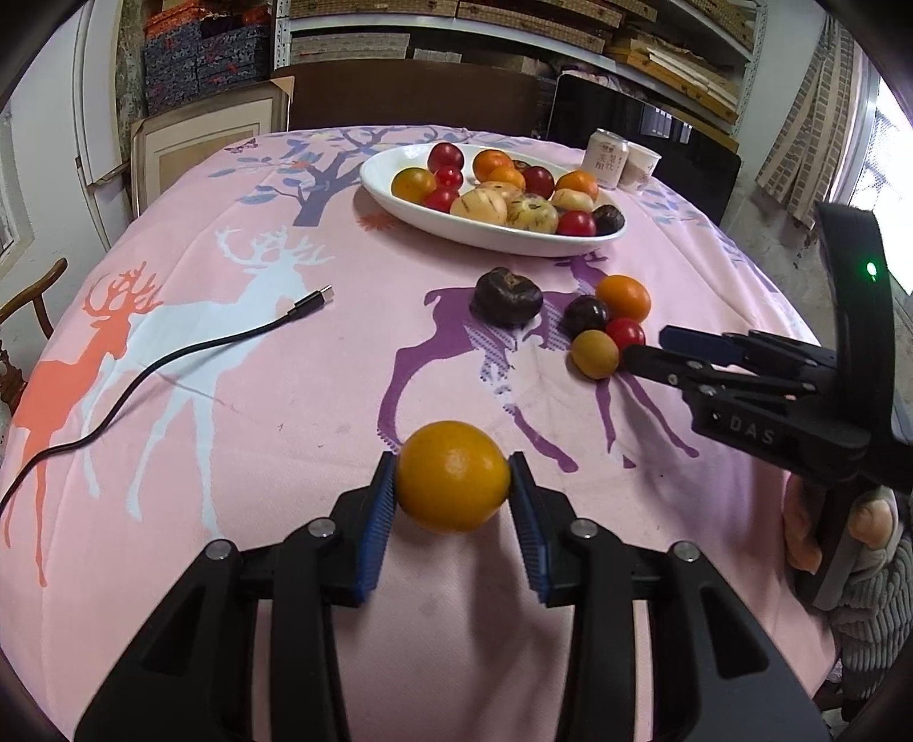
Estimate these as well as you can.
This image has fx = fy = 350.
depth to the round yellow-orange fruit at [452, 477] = 10.2 cm
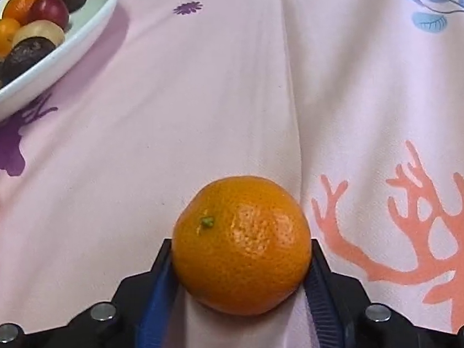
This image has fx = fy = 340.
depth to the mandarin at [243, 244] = 9.8 cm
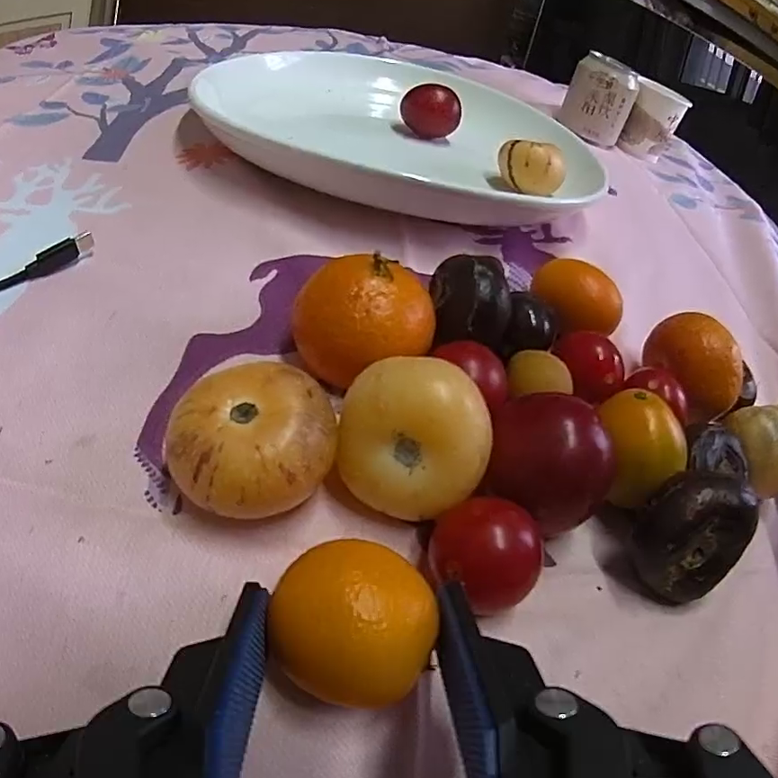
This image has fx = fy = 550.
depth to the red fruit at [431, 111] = 29.2 cm
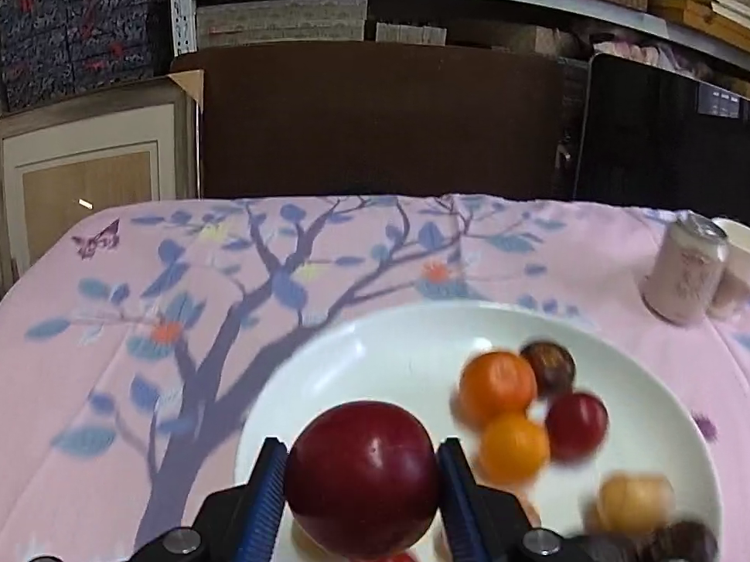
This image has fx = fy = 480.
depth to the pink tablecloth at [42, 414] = 26.2 cm
